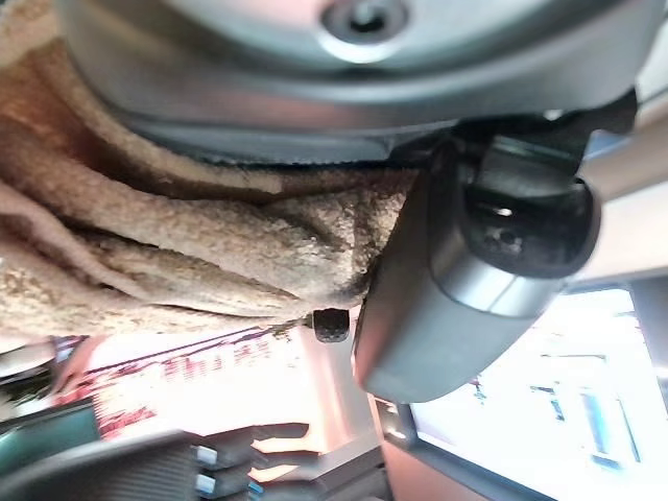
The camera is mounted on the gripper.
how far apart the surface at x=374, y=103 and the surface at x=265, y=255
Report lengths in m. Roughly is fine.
0.04m
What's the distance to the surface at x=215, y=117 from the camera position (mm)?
55mm
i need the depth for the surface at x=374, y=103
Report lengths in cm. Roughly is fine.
5cm
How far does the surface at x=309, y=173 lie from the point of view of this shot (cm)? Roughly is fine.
7cm
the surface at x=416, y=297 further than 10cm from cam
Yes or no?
No
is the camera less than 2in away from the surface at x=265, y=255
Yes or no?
No
